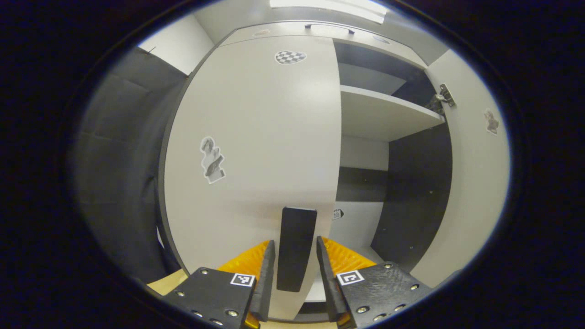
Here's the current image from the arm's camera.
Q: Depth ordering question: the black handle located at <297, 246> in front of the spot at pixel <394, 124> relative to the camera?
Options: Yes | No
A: Yes
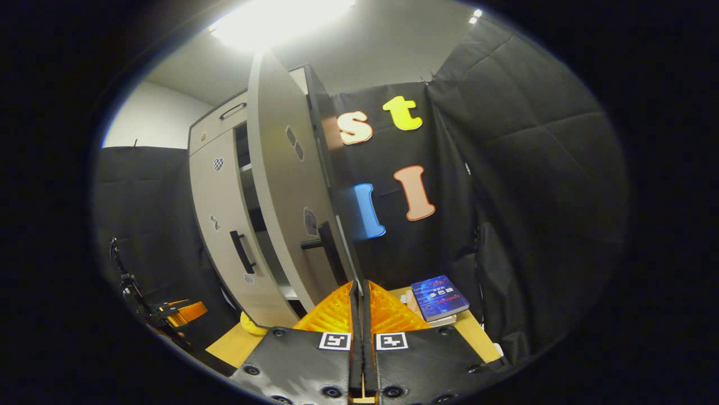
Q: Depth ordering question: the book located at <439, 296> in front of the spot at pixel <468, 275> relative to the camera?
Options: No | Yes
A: Yes
